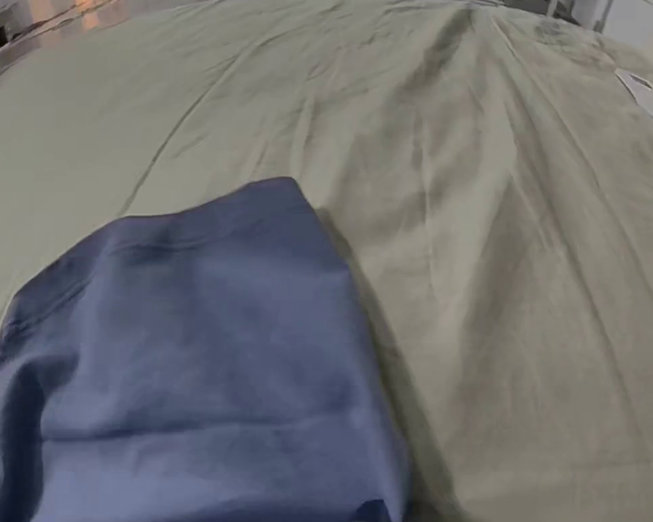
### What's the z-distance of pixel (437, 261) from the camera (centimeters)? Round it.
16 centimeters

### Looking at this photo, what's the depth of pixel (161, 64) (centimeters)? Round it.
36 centimeters

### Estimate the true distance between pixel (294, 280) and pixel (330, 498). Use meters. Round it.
0.08 meters

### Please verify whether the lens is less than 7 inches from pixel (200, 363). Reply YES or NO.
YES

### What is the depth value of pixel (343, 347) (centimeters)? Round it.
13 centimeters

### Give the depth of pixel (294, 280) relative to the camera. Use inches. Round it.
6 inches

